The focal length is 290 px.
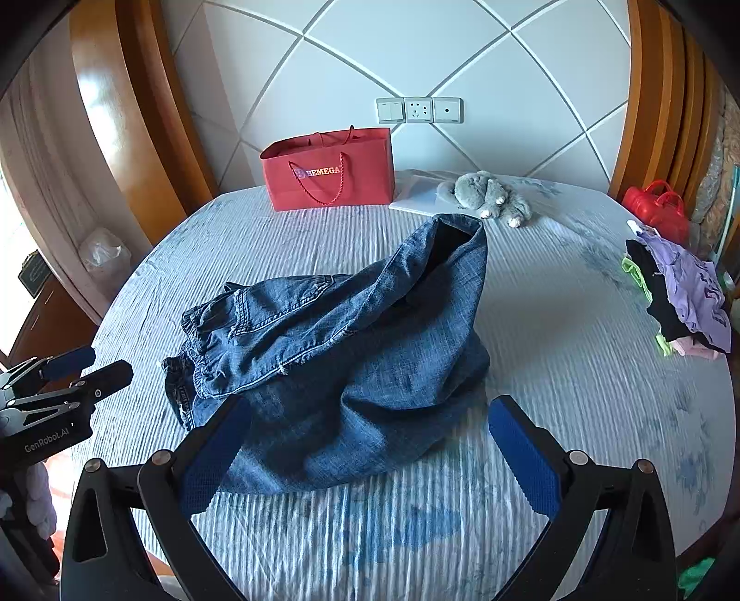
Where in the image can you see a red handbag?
(657,208)

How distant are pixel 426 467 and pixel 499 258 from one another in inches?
12.18

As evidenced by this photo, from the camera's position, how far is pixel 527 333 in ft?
1.004

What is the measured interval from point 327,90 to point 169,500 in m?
0.861

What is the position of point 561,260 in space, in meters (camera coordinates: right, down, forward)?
(0.306, -0.081, 0.370)

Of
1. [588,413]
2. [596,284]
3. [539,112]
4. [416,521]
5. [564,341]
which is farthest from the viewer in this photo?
[539,112]

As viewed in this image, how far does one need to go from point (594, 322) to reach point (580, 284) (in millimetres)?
71

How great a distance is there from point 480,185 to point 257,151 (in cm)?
72.2

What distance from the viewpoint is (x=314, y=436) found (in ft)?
0.816

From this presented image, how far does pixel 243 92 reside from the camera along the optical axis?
0.603 meters

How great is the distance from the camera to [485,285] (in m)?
0.361

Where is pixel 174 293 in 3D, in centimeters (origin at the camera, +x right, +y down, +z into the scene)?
(-37.2, -3.7, 45.7)

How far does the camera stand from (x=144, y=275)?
526 mm

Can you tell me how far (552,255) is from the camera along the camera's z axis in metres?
0.379

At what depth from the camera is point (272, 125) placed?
697mm

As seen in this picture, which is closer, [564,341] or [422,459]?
[422,459]

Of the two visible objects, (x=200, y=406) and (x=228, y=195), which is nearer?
(x=200, y=406)

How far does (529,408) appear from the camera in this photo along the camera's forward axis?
0.251 metres
